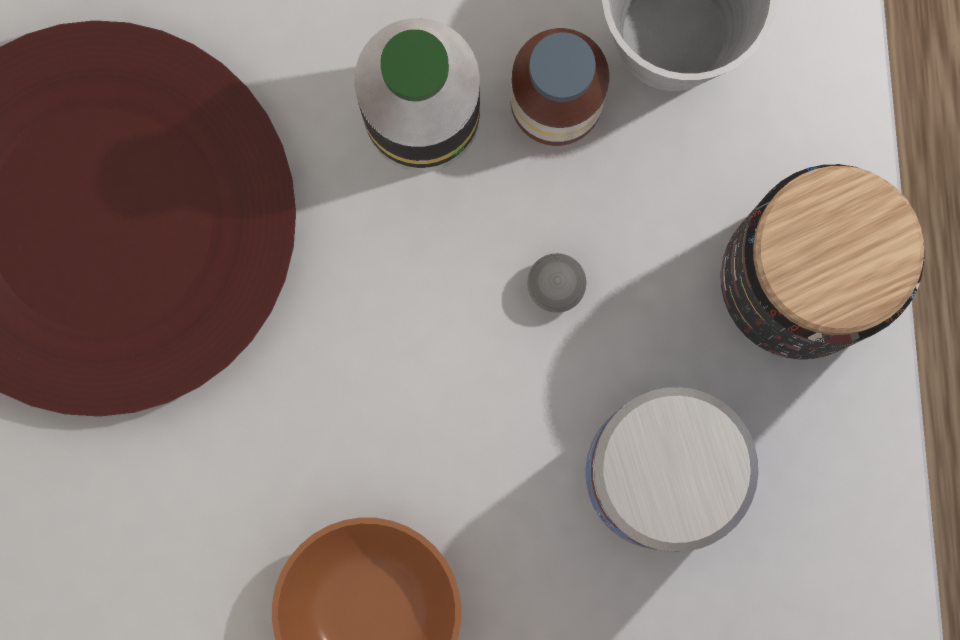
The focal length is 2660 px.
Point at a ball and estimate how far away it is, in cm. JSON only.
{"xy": [556, 283], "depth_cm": 128.0}
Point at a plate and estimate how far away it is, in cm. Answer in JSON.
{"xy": [132, 218], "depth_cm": 130.7}
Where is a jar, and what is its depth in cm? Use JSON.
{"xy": [822, 262], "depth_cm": 116.3}
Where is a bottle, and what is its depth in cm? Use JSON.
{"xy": [558, 86], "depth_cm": 121.3}
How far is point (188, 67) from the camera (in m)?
1.304
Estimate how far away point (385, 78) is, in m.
1.167
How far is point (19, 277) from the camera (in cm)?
130.5
